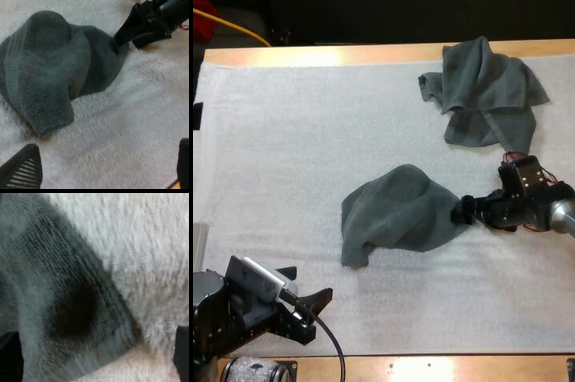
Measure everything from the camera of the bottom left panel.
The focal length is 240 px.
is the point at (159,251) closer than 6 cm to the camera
nope

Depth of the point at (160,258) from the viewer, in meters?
Roughly 0.110 m.

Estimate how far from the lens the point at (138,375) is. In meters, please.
The depth is 0.127 m.

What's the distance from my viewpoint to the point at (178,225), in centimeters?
10.4 cm.

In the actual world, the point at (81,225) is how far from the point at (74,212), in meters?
About 0.008 m.

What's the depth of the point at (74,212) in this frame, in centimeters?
Roughly 12.4 cm.

